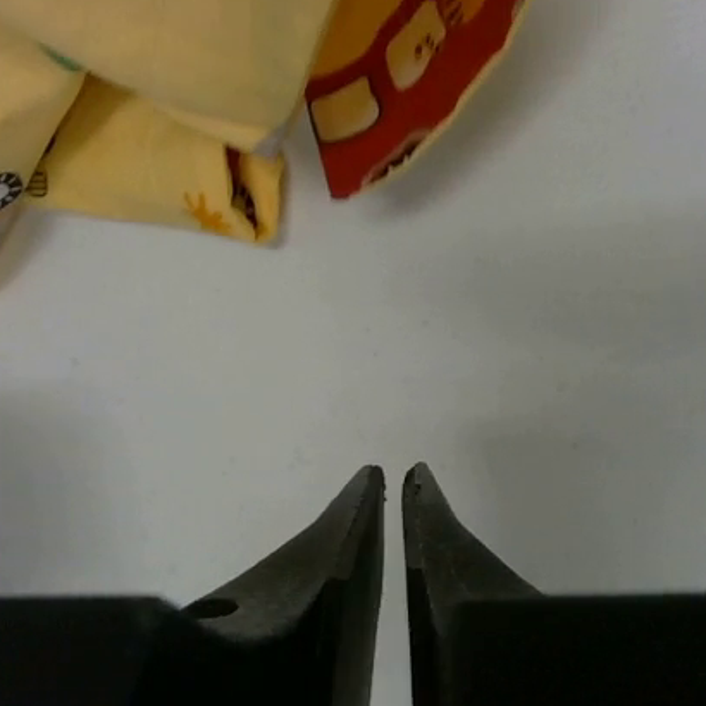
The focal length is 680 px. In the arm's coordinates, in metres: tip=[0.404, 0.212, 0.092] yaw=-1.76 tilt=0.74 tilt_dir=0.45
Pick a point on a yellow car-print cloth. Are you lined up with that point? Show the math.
Yellow car-print cloth: pixel (19, 130)
Going straight down, the gripper lands at: (498, 404)
Offset right in the image: about -0.133 m
Offset up in the image: about 0.079 m
Image right, in the arm's axes = (cos(yaw), sin(yaw)) = (cos(-1.76), sin(-1.76)) = (-0.188, -0.982)
Image up, in the arm's axes = (-sin(yaw), cos(yaw)) = (0.982, -0.188)
Move = offset right * image right + offset up * image up = -0.133 * (-0.188, -0.982) + 0.079 * (0.982, -0.188) = (0.103, 0.116) m
Target = tip + move = (0.404, 0.212) + (0.103, 0.116) = (0.507, 0.328) m
Length of the move = sqrt(0.103^2 + 0.116^2) = 0.155 m
Lined up (within 0.02 m)? 0.155 >= 0.02, so no
